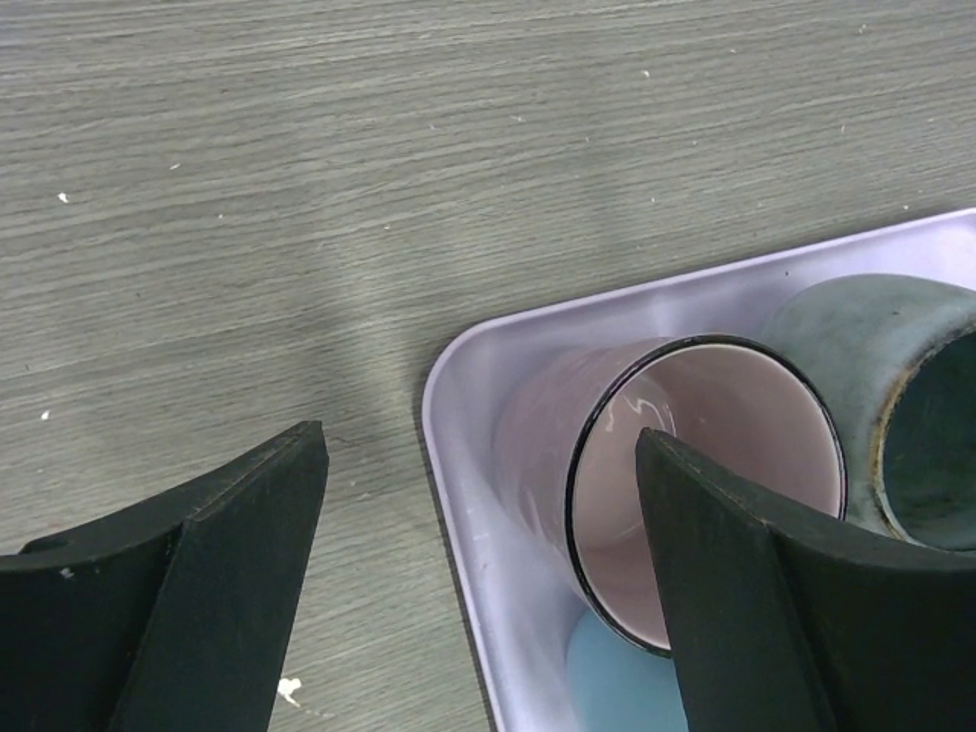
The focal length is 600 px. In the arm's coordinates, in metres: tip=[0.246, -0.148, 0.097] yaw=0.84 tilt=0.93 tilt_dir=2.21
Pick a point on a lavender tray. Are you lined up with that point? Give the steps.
Lavender tray: pixel (523, 610)
Where the gripper would land if lowered vertically: (431, 418)
Gap right in the image: about 0.040 m
Gap up in the image: about -0.078 m
Image right, in the arm's axes = (cos(yaw), sin(yaw)) = (cos(0.84), sin(0.84)) = (0.667, 0.745)
Image up, in the arm's axes = (-sin(yaw), cos(yaw)) = (-0.745, 0.667)
Move = gap right * image right + gap up * image up = 0.040 * (0.667, 0.745) + (-0.078) * (-0.745, 0.667) = (0.085, -0.022) m
Goal = tip + move = (0.246, -0.148) + (0.085, -0.022) = (0.331, -0.170) m
Distance to move = sqrt(0.085^2 + (-0.022)^2) = 0.088 m
Lined up (within 0.02 m)? 0.088 >= 0.02, so no
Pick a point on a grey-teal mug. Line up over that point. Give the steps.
Grey-teal mug: pixel (882, 343)
Where the gripper would land if lowered vertically: (431, 418)
Gap right in the image: about 0.135 m
Gap up in the image: about 0.027 m
Image right, in the arm's axes = (cos(yaw), sin(yaw)) = (cos(0.84), sin(0.84)) = (0.667, 0.745)
Image up, in the arm's axes = (-sin(yaw), cos(yaw)) = (-0.745, 0.667)
Move = gap right * image right + gap up * image up = 0.135 * (0.667, 0.745) + 0.027 * (-0.745, 0.667) = (0.070, 0.119) m
Goal = tip + move = (0.246, -0.148) + (0.070, 0.119) = (0.316, -0.029) m
Distance to move = sqrt(0.070^2 + 0.119^2) = 0.138 m
Already lined up (within 0.02 m)? 0.138 >= 0.02, so no
